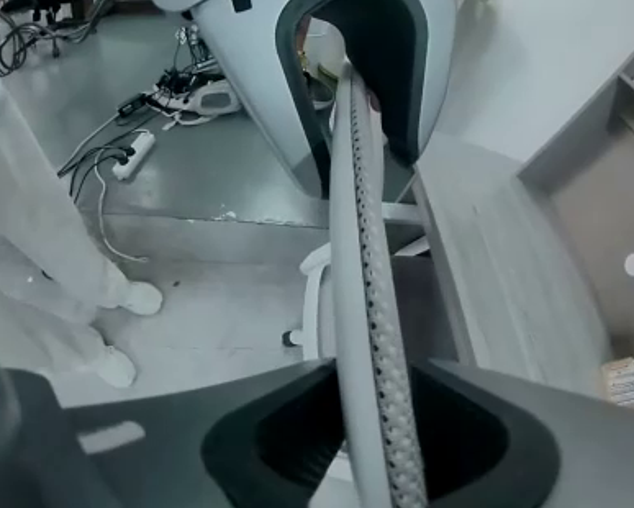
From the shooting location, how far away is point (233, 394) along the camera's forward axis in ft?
0.245

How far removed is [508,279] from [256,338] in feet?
2.681

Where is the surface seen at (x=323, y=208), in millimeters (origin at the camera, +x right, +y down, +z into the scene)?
(20, -154, 849)

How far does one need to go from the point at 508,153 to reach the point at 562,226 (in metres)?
0.322

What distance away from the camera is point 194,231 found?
79.6 cm

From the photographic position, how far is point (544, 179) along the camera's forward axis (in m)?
0.446

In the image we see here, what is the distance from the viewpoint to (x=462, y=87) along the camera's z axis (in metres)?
0.775

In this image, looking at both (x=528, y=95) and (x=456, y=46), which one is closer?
(x=528, y=95)

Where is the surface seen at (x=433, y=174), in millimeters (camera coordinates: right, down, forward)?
(197, -139, 381)

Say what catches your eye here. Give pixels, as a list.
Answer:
- backrest [362,244]

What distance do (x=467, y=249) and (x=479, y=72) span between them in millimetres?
874

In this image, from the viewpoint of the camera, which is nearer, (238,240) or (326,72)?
(238,240)

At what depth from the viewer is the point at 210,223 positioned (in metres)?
0.768

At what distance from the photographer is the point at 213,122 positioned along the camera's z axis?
939 millimetres

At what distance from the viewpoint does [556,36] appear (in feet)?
1.121

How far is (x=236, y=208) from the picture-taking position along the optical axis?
2.590ft

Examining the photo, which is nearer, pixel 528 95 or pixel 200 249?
pixel 528 95

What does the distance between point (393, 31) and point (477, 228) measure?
35.1cm
